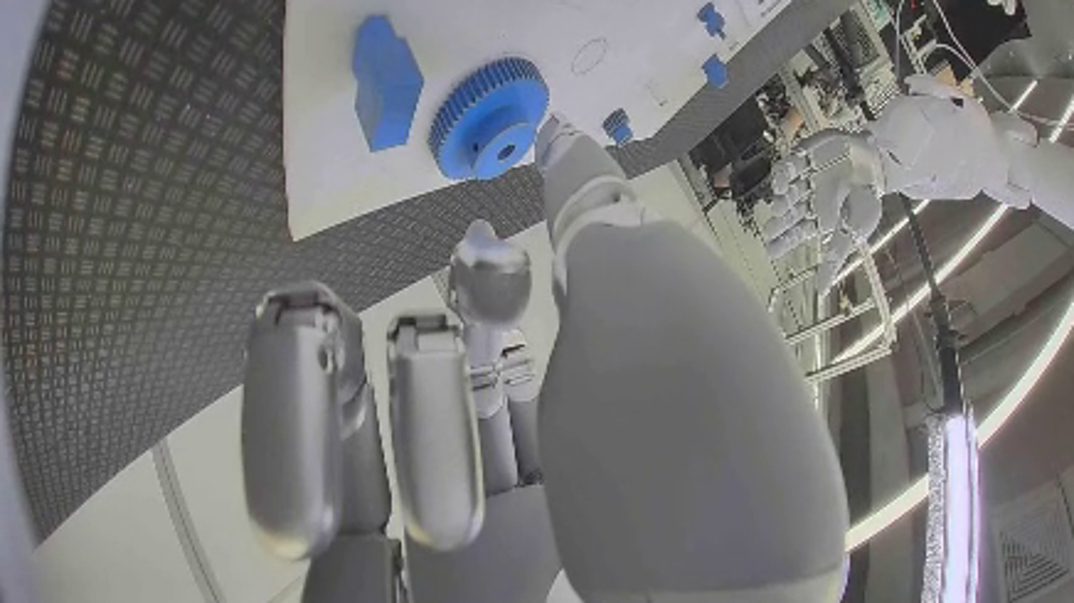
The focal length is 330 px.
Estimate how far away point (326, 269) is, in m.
0.16
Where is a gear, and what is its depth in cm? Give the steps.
Pixel: (488, 121)
Endpoints: (433, 161), (543, 82)
Span in pixels = √((543 - 433)² + (161 - 82)²) = 135 px
Real span ≈ 5.7 cm
Distance from the camera = focal length · real span / span in pixels = 330 · 5.7 / 135 = 13.9 cm
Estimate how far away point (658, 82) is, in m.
0.26
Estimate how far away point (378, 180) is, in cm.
13.7
